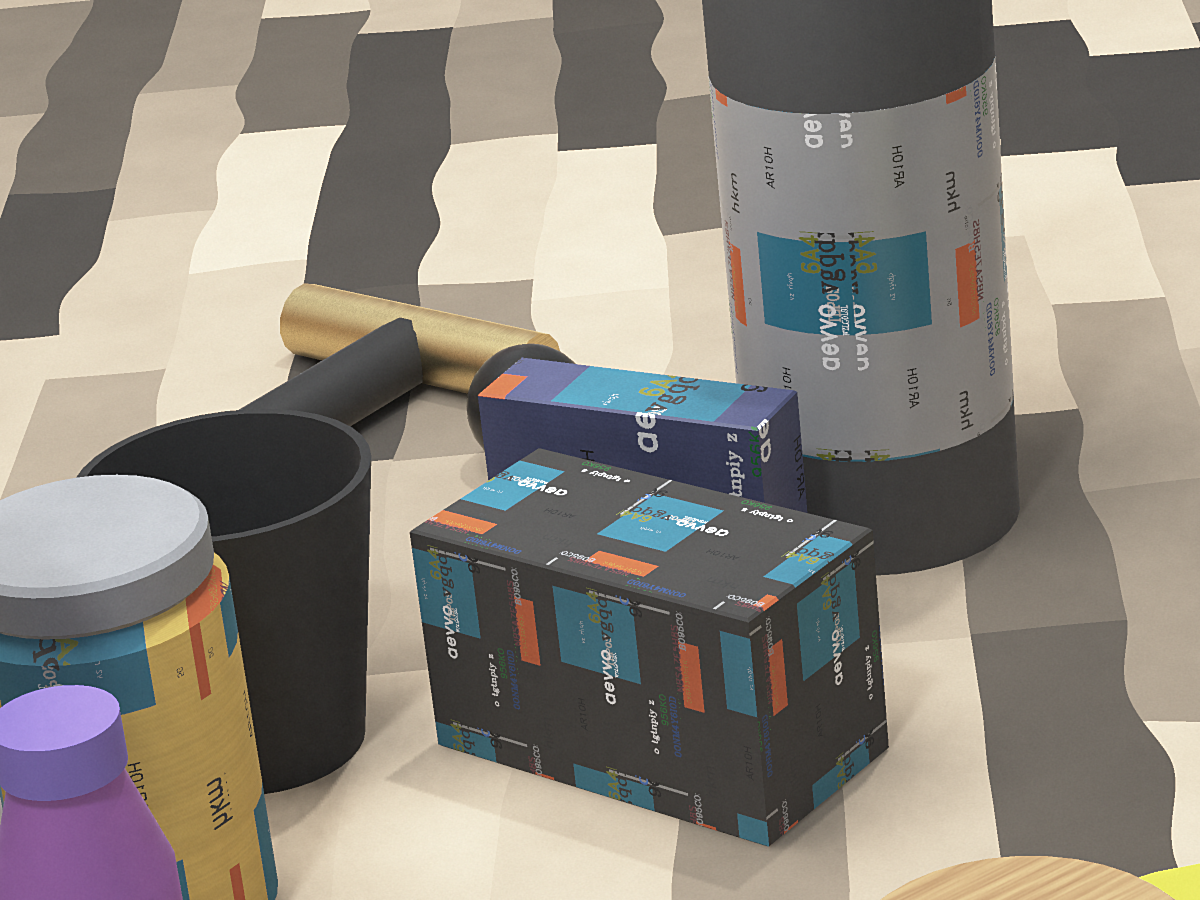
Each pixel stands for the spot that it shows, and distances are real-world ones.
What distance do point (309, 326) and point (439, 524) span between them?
0.29 m

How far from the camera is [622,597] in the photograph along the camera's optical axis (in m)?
1.00

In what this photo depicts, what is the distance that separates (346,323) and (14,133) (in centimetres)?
34.2

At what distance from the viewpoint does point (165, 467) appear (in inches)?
42.80

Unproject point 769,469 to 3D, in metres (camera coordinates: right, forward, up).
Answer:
(0.051, 1.091, -0.006)

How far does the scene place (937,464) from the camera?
3.722 feet

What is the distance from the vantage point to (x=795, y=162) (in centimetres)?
109.3

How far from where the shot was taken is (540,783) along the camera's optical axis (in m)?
1.05

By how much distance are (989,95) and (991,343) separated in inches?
3.12

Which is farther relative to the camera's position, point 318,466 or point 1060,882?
point 318,466

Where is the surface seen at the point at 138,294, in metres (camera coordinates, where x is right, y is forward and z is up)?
(-0.180, 1.420, 0.061)

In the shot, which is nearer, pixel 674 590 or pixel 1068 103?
pixel 674 590

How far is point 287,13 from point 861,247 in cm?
67.3

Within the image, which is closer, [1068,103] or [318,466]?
[318,466]

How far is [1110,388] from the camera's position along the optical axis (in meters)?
1.25

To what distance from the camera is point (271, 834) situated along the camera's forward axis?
1042 mm

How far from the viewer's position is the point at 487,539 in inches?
40.81

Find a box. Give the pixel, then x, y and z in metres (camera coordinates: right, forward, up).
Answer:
[654, 642], at (0.015, 1.004, -0.053)
